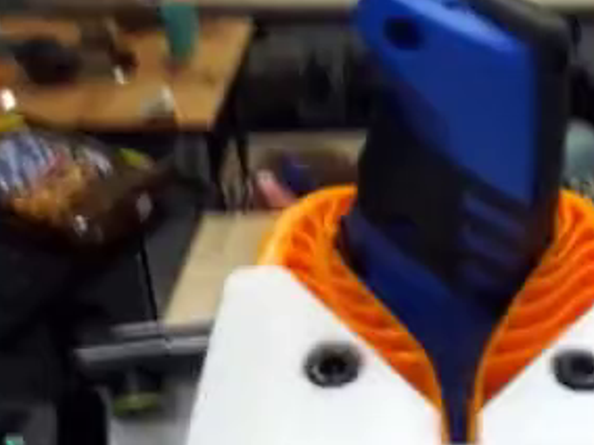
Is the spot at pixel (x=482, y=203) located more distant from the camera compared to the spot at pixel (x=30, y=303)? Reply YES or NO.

NO.

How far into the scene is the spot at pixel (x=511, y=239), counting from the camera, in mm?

About 161 millimeters.

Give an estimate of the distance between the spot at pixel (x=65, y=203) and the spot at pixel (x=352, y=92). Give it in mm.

Straight line: 2033 millimeters.

